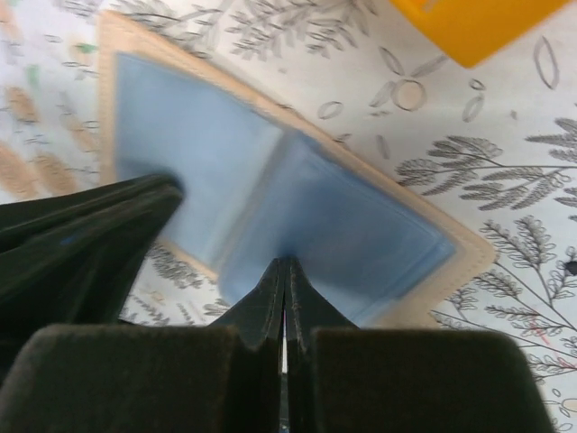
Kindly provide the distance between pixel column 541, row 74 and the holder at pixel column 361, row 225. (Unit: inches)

2.7

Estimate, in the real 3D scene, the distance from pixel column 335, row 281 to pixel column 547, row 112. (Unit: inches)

3.7

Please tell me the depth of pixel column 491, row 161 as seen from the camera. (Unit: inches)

4.3

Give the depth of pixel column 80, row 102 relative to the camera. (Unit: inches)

6.3

